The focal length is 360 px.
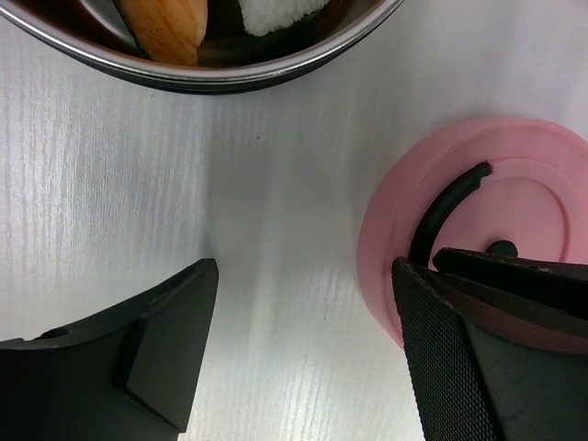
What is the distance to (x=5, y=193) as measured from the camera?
0.420 feet

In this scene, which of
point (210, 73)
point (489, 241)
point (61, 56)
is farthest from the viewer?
point (489, 241)

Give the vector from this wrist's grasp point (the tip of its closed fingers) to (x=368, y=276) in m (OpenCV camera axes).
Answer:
(0.031, 0.006, 0.013)

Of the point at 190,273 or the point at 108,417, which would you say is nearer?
the point at 108,417

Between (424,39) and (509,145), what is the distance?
5.7 centimetres

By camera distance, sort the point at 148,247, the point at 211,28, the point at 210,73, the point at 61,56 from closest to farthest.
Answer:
1. the point at 210,73
2. the point at 211,28
3. the point at 61,56
4. the point at 148,247

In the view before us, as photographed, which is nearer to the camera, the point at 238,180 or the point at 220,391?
the point at 238,180

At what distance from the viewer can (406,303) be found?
0.126m

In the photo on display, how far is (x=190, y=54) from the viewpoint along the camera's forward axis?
104mm

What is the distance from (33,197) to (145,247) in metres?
0.043

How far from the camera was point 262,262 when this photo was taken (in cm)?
15.7

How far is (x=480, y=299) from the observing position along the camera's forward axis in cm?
10.4

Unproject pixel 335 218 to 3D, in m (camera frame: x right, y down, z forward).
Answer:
(0.016, -0.001, 0.158)

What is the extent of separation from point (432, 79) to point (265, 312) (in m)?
0.124

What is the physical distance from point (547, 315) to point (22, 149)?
0.567 feet

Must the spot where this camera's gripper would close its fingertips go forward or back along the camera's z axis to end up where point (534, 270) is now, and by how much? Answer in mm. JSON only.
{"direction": "back", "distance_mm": 34}

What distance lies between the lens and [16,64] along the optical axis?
118 millimetres

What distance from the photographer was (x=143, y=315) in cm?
8.7

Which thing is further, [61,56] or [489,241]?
[489,241]

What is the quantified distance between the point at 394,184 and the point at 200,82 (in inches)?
4.01

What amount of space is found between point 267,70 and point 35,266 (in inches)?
4.89

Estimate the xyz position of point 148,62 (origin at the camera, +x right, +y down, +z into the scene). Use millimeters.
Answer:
(-29, -31, 70)

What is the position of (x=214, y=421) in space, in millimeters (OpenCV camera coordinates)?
(-41, 98, 175)

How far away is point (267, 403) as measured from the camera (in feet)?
0.585

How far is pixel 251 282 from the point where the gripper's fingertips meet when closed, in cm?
2.5

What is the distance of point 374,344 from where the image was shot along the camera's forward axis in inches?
7.17

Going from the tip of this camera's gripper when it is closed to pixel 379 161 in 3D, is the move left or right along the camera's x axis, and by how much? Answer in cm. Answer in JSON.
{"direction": "right", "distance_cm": 3.4}
